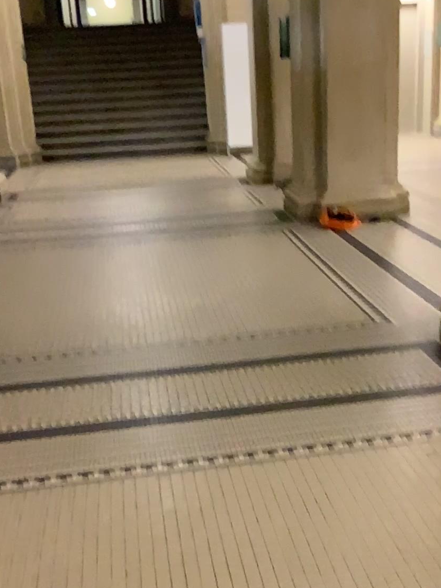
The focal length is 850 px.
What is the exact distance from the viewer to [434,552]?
2522 millimetres

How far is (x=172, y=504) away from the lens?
2933 mm

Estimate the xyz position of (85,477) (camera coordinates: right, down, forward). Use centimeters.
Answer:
(-51, 69, 319)

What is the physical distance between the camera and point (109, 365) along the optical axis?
4418 millimetres

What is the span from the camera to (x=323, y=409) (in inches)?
145

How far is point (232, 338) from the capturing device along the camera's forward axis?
15.5ft

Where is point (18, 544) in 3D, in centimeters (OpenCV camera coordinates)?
(-66, 82, 274)

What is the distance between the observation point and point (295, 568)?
249cm

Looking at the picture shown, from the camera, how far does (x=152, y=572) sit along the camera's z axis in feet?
8.29

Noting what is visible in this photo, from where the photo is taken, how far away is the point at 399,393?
12.5 ft

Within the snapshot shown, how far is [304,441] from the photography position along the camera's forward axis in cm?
337
